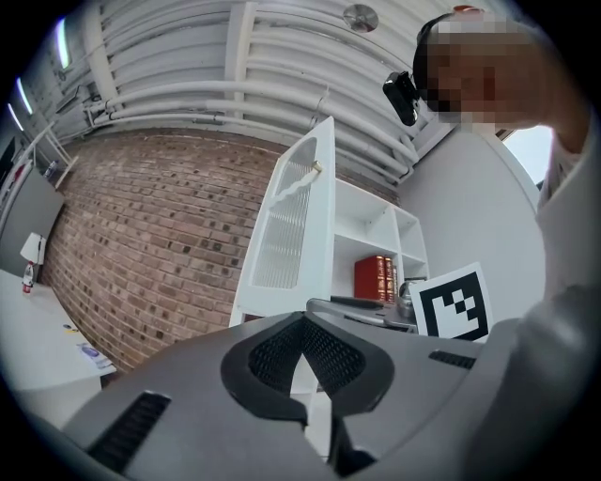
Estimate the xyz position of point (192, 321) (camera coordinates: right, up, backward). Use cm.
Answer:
(-52.6, -39.5, -53.8)

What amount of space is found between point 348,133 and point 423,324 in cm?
136.3

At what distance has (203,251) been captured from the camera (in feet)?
2.194

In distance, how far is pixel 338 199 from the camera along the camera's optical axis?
80.6cm

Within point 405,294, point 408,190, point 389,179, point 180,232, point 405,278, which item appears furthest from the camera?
point 389,179

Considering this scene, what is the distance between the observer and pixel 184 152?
2.748 ft

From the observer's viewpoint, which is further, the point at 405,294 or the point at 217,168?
the point at 217,168

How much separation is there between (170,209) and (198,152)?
0.542m

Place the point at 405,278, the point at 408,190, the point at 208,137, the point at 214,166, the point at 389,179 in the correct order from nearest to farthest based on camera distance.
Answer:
1. the point at 405,278
2. the point at 214,166
3. the point at 208,137
4. the point at 408,190
5. the point at 389,179

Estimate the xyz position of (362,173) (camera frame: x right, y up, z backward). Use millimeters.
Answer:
(639, 708, -1331)

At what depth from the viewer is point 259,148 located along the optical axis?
104.8cm

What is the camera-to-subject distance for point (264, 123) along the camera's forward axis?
3.283 ft

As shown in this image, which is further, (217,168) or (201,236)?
(217,168)

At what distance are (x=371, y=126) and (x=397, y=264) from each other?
102.6 cm

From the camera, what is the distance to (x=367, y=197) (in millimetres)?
761

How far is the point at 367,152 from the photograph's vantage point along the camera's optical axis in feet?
3.397

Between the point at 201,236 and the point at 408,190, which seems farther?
the point at 408,190

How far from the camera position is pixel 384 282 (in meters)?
0.576

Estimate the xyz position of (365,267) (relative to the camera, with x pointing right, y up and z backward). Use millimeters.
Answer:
(326, -132, -669)

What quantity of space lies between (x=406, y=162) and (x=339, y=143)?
2.372ft

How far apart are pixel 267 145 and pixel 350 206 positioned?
0.907m

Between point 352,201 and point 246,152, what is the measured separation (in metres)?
0.905

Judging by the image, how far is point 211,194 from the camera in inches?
31.07
